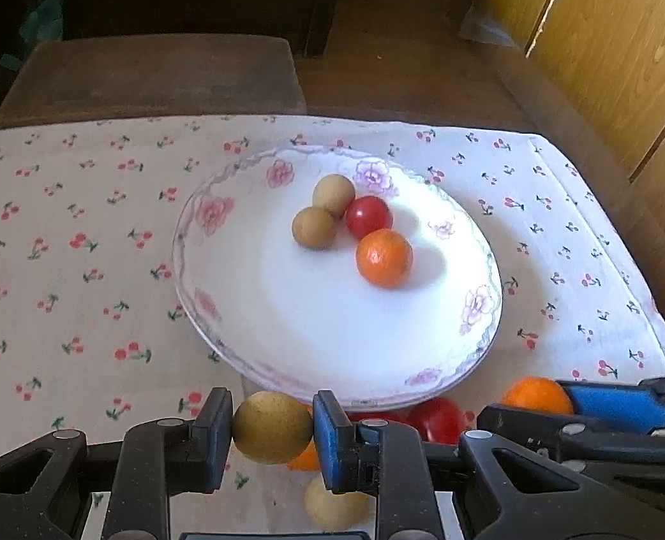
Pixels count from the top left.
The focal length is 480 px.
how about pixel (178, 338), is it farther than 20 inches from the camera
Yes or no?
no
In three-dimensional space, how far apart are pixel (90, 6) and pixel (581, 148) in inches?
38.8 inches
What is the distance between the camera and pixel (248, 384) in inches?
9.2 inches
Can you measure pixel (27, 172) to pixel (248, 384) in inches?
9.0 inches
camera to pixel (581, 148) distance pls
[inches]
33.7 inches
